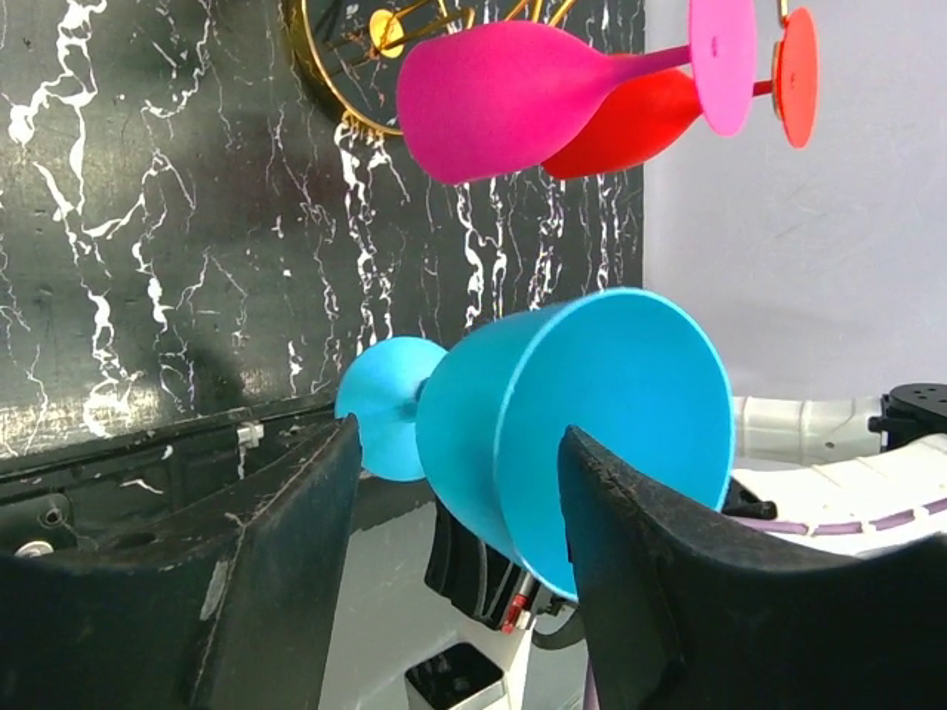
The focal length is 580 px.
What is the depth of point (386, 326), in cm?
51.7
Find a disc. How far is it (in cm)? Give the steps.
Pixel: (379, 391)
Opposite edges: (373, 474), (398, 337)
Span in the image = √((398 - 373)² + (474 - 337)²) = 139 px
Physical span ≈ 7.0 cm
Depth = focal length · physical span / span in the image = 580 · 7.0 / 139 = 29.2 cm
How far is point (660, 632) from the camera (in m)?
0.070
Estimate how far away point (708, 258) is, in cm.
82.6
